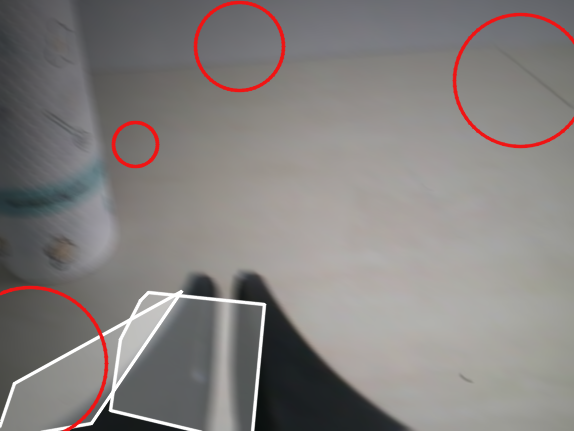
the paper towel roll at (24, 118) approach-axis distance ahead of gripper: 197 millimetres
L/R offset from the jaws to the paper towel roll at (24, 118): Left: 116 millimetres
